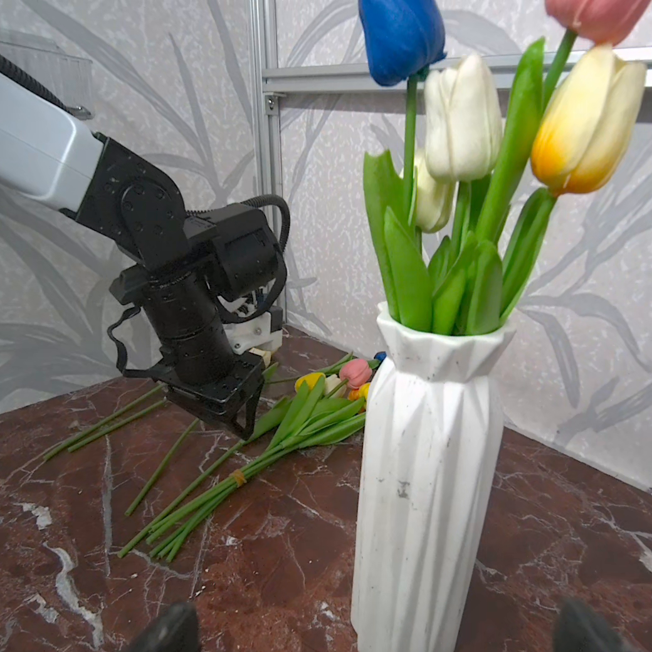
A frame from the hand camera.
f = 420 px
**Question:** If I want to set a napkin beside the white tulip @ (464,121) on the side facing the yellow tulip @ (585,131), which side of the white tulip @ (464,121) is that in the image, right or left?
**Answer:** right

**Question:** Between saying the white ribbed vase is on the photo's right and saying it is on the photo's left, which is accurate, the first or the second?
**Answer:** the first

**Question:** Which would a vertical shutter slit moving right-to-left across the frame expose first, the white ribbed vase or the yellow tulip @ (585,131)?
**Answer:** the yellow tulip

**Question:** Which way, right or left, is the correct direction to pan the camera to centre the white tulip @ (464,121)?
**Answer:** right

